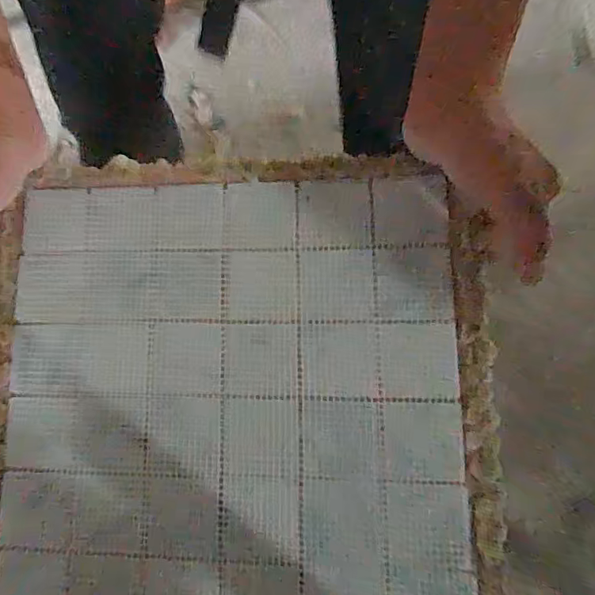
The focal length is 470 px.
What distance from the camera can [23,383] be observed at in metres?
0.301

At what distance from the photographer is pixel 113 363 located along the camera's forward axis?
30.9 cm

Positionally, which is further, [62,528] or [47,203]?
[47,203]

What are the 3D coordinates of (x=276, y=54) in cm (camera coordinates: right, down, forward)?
(-5.0, -48.1, 93.8)

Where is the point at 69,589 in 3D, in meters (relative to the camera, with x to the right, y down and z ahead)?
(-0.151, 0.191, 0.283)

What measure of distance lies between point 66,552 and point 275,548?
0.139 meters

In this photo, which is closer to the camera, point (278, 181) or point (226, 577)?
point (226, 577)

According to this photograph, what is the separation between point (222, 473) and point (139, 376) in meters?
0.085

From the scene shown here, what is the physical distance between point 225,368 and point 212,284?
0.059m

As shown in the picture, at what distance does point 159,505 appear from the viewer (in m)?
0.295

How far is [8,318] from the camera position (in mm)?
308

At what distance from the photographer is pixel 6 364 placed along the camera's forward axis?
30.3cm

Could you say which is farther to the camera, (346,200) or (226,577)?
(346,200)

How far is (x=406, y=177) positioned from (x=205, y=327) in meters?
0.169

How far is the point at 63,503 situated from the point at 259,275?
0.674 ft

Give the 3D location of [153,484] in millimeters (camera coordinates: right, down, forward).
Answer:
(-97, 124, 296)

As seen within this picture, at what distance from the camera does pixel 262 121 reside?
37.44 inches

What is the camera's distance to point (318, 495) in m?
0.301

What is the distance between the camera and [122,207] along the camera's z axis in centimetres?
32.7

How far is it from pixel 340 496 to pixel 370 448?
0.036 m

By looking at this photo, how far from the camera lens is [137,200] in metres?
0.329
